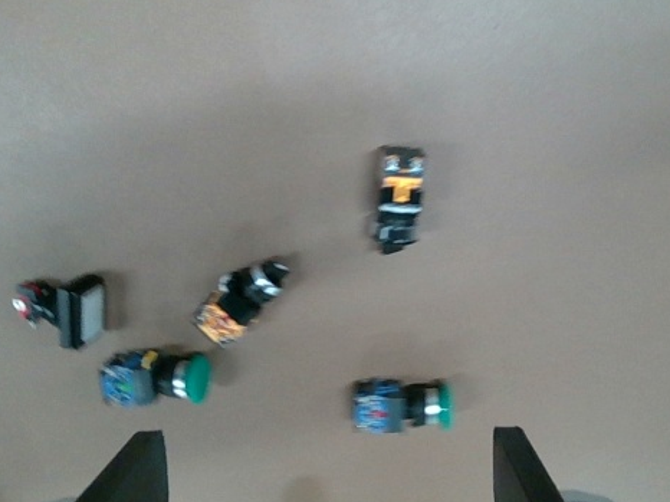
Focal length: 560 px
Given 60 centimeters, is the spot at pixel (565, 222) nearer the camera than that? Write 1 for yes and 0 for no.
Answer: 1
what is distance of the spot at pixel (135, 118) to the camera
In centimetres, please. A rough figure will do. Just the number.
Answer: 40
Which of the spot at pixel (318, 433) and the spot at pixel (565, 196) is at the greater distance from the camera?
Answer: spot at pixel (318, 433)
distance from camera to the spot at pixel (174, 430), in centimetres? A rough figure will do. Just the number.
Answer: 49
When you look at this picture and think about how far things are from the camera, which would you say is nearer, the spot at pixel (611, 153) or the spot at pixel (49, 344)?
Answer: spot at pixel (611, 153)
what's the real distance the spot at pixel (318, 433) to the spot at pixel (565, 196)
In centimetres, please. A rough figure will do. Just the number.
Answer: 28
